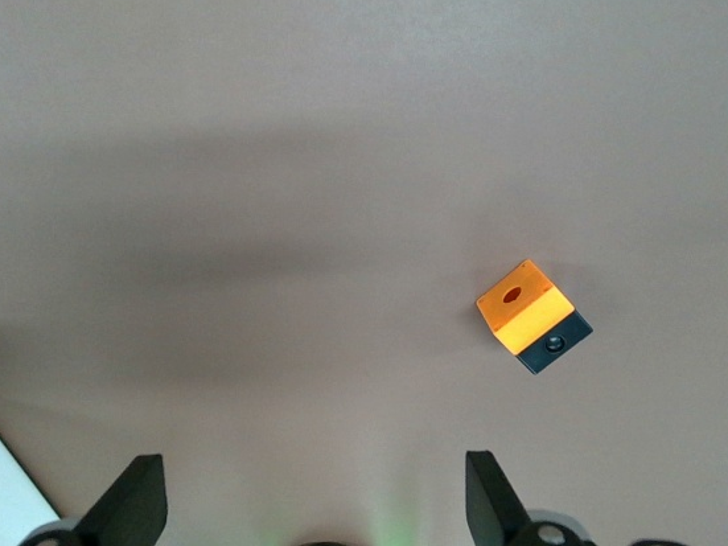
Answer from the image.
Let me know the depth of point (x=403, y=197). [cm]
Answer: Maybe 50.8 cm.
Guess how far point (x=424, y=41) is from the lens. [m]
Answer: Roughly 0.456 m from the viewpoint.
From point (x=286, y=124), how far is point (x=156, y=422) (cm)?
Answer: ~37.8 cm
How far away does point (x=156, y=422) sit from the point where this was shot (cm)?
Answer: That's 59.5 cm.
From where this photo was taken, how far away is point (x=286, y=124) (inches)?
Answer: 18.8 in from the camera.
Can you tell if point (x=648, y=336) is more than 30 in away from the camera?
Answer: No.
